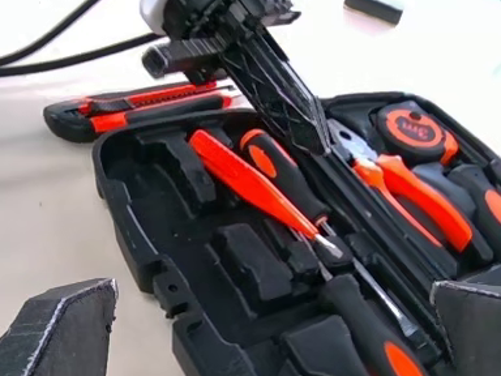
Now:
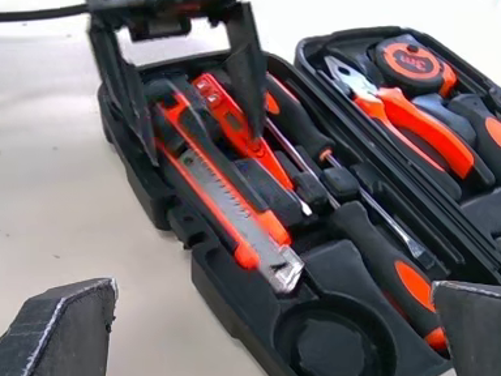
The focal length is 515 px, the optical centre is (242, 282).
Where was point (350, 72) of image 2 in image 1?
[351, 137]
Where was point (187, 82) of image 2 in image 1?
[184, 141]
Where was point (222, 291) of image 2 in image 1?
[201, 368]
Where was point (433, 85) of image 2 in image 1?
[434, 154]
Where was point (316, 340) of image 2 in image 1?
out of view
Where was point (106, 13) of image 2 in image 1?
moved
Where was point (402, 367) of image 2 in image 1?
out of view
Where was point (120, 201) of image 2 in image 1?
[106, 261]
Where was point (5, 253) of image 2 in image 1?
out of view
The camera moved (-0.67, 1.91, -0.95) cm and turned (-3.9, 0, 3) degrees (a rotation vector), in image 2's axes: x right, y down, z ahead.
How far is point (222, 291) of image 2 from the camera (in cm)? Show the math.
In image 1: (201, 368)
Lens distortion: small
Without the rotation = (201, 368) rotated by (3.9, 0, -3) degrees = (205, 334)
Parallax in y = 334 - 291 = 43 px
Pixels from centre = 334 - 282 = 52 px
Depth = (focal length * move down - pixels from centre * move ahead) / parallax = (515 * 1.91 - 52 * (-0.95)) / 43 = (983.65 - (-49.4)) / 43 = 1033.05 / 43 = 24.0 cm
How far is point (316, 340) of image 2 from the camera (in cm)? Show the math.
In image 1: out of view, so can't triangulate
Depth ~ 24.0 cm
